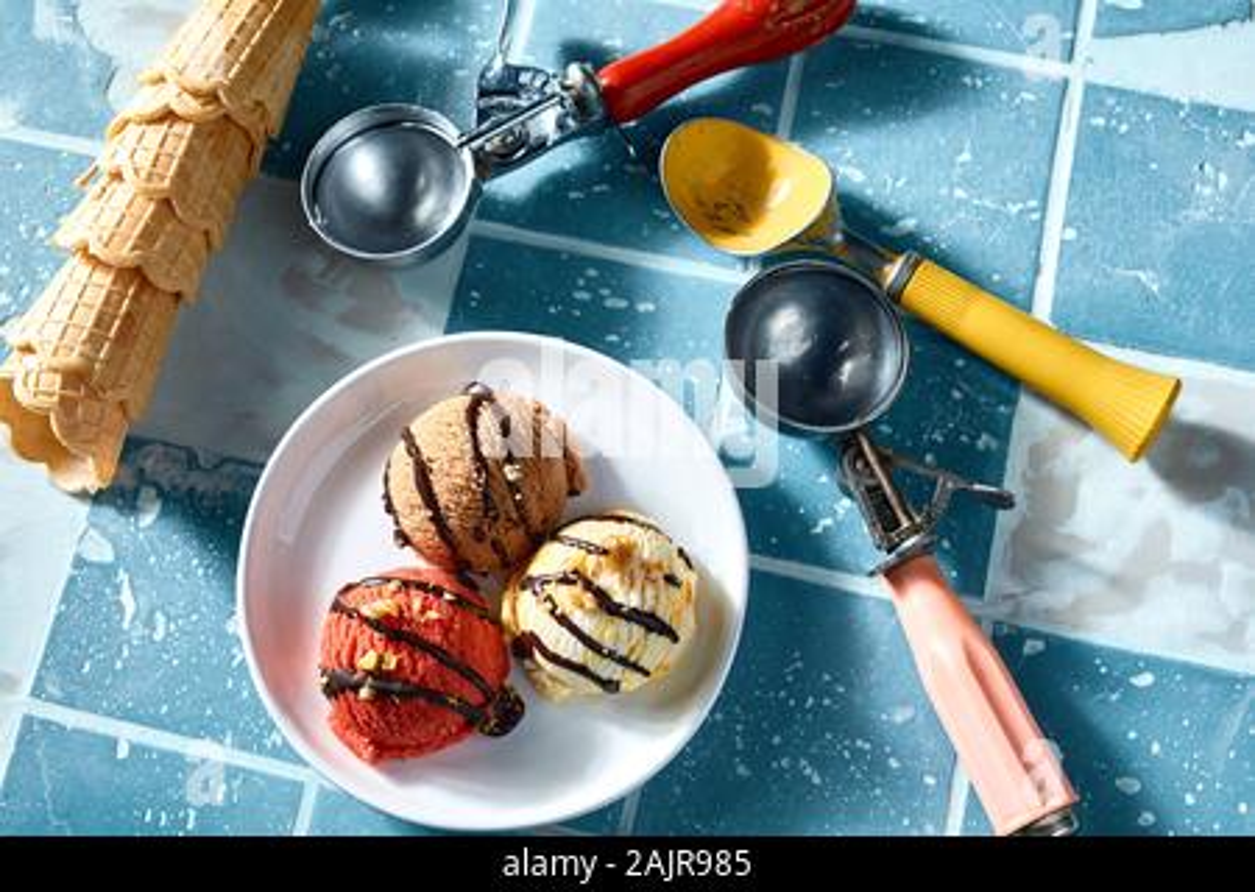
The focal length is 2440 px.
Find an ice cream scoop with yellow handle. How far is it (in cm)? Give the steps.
Location: (807, 213)
Edges: (667, 140), (1158, 425)
Span in pixels = √((1158 − 667)² + (425 − 140)²) = 568 px
Physical span ≈ 19.7 cm
Depth = focal length × physical span / span in pixels = 2440 × 19.7 / 568 = 84.6 cm
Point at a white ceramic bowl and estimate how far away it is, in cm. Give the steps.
Location: (355, 539)
Edges: (255, 505), (734, 650)
Span in pixels = √((734 − 255)² + (650 − 505)²) = 500 px
Physical span ≈ 16.8 cm
Depth = focal length × physical span / span in pixels = 2440 × 16.8 / 500 = 82.0 cm
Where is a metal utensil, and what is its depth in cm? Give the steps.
Location: (843, 400)
Edges: (782, 266), (1044, 834)
Span in pixels = √((1044 − 782)² + (834 − 266)²) = 626 px
Physical span ≈ 21.2 cm
Depth = focal length × physical span / span in pixels = 2440 × 21.2 / 626 = 82.6 cm
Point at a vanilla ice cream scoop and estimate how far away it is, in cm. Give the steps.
Location: (603, 606)
Edges: (522, 659), (684, 553)
Span in pixels = √((684 − 522)² + (659 − 553)²) = 194 px
Physical span ≈ 6.2 cm
Depth = focal length × physical span / span in pixels = 2440 × 6.2 / 194 = 78.0 cm
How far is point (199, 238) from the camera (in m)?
0.838
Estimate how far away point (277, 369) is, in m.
0.867
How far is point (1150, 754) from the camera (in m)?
0.829
